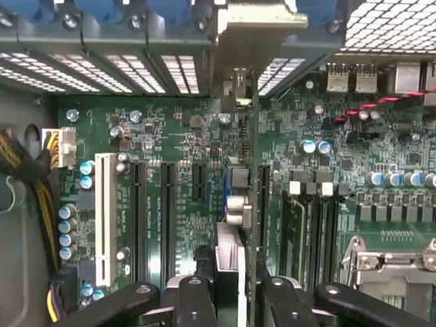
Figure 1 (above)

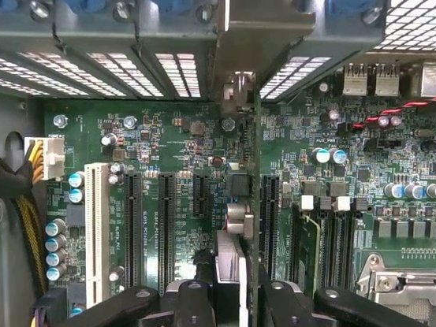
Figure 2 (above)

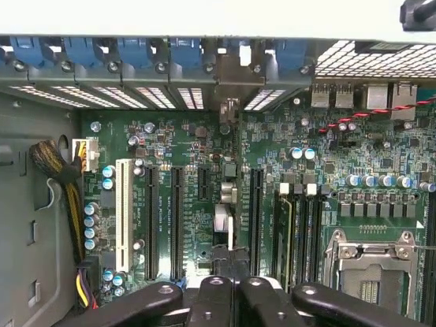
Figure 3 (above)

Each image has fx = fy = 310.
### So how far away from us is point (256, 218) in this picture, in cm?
24.1

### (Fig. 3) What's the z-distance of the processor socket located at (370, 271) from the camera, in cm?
24.9

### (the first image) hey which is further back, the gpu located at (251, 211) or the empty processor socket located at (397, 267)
empty processor socket

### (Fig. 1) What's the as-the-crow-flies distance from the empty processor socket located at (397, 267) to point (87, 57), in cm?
22.5

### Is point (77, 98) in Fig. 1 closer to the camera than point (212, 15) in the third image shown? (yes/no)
No

